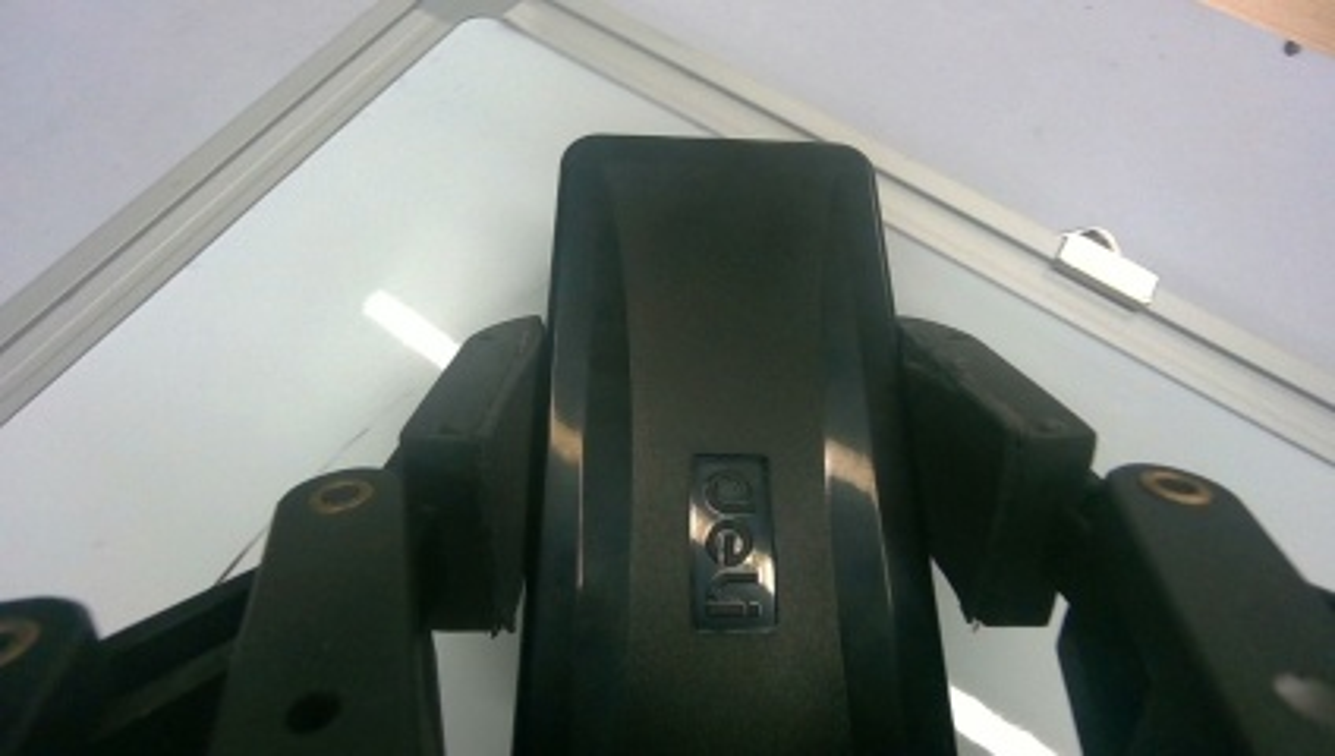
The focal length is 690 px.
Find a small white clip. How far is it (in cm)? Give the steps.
Position in the image: (1106, 266)
Endpoints: (1065, 237), (1153, 292)
Span in pixels = √((1153 - 1065)² + (292 - 237)²) = 104 px
Actual span ≈ 2.0 cm
Distance = focal length × actual span / span in pixels = 690 × 2.0 / 104 = 13.3 cm
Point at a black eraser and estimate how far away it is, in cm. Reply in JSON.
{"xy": [725, 316], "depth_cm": 8.7}
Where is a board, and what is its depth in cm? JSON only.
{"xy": [237, 351], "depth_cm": 12.2}
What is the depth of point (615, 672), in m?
0.071
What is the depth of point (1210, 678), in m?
0.048
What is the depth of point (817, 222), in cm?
9.4
